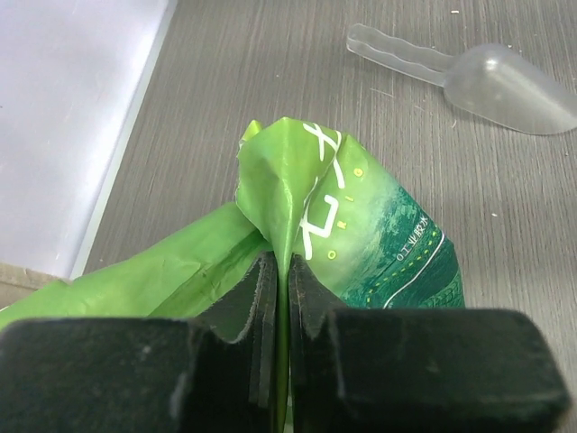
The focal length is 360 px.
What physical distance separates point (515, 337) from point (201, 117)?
0.439 m

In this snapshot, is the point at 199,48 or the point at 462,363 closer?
the point at 462,363

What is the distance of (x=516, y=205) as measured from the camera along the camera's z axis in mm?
288

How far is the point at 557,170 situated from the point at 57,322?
0.356 m

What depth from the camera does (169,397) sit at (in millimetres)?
30

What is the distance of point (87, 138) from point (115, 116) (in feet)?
0.184

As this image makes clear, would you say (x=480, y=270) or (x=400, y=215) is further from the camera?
(x=480, y=270)

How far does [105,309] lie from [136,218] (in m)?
0.292

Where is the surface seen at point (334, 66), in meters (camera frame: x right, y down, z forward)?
(0.052, -0.172, 0.400)

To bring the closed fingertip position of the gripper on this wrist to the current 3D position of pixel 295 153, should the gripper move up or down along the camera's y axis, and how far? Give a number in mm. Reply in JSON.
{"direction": "up", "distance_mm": 42}

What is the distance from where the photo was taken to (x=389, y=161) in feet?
1.102

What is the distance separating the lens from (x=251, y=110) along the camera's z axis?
0.411 metres

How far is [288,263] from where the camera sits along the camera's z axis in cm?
12.4

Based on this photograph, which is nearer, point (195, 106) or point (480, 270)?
point (480, 270)

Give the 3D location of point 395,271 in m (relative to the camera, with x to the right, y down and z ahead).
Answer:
(0.050, 0.025, 0.166)

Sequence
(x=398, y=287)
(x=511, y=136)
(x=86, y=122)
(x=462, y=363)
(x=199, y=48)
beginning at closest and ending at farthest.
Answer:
1. (x=462, y=363)
2. (x=398, y=287)
3. (x=511, y=136)
4. (x=86, y=122)
5. (x=199, y=48)

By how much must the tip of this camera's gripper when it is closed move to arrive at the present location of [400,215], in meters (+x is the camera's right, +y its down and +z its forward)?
(0.056, -0.020, 0.016)

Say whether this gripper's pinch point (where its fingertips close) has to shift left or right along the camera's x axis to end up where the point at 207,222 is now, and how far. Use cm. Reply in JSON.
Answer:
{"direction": "left", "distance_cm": 3.2}

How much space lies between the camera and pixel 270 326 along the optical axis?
0.272 feet

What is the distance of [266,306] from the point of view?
0.090 meters

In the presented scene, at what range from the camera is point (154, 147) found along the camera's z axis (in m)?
0.436

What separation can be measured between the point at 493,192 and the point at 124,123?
449mm

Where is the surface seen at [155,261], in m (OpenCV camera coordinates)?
(-0.054, 0.017, 0.142)

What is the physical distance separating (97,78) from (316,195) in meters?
0.436

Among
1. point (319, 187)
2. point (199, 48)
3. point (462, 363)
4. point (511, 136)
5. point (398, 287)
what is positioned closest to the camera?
point (462, 363)

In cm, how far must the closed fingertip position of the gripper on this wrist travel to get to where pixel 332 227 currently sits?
2.6

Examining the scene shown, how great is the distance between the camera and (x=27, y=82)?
372 millimetres
